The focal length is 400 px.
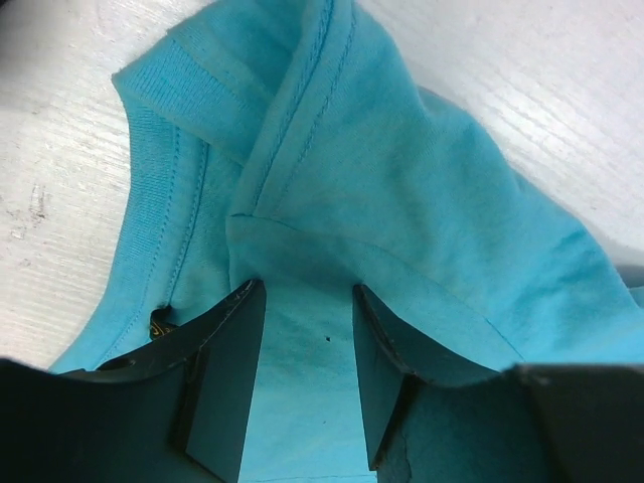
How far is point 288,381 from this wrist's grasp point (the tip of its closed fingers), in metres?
0.05

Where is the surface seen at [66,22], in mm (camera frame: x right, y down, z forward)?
(-66, -58, 101)

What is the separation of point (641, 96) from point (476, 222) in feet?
0.21

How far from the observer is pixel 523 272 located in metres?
0.15

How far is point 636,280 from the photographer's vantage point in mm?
172

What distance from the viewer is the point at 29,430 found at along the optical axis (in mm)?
37

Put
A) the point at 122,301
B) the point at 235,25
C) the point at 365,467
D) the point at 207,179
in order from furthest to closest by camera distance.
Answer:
the point at 365,467, the point at 122,301, the point at 207,179, the point at 235,25

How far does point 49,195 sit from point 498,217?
15.1 centimetres

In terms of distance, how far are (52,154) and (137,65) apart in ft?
0.13

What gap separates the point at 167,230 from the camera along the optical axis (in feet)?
0.45

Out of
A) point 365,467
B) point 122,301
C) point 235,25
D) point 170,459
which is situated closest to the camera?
point 170,459

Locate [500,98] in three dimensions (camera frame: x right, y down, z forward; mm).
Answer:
(57, -46, 123)

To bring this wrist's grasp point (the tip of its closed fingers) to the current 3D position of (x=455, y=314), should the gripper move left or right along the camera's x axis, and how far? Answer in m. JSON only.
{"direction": "right", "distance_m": 0.061}

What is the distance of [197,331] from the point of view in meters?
0.09

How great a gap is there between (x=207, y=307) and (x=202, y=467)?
0.08 meters

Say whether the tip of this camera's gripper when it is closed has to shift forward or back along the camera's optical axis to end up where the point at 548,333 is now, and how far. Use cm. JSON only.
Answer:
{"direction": "forward", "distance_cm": 2.4}

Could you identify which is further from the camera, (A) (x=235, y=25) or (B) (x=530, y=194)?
(B) (x=530, y=194)

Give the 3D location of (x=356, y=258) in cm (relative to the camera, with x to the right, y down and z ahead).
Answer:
(1.3, 0.4, 14.5)

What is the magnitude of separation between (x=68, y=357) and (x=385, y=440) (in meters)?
0.15

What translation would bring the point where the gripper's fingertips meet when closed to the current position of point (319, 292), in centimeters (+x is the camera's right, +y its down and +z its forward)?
(0.5, 0.1, 0.2)

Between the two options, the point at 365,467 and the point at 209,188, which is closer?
the point at 209,188

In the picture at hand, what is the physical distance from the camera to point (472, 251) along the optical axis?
14.6 centimetres

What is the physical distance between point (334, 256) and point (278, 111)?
0.06 meters

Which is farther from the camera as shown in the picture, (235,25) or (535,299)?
(535,299)

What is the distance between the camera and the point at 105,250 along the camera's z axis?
13.9cm

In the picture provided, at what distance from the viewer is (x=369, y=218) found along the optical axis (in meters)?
0.14

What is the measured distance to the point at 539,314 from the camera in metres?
0.17
